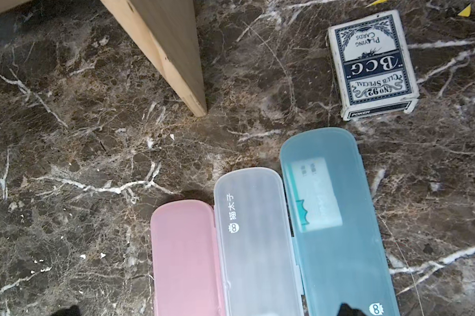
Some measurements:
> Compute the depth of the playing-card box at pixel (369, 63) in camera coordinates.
approx. 26.6 centimeters
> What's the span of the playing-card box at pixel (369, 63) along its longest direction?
approx. 9.5 centimeters
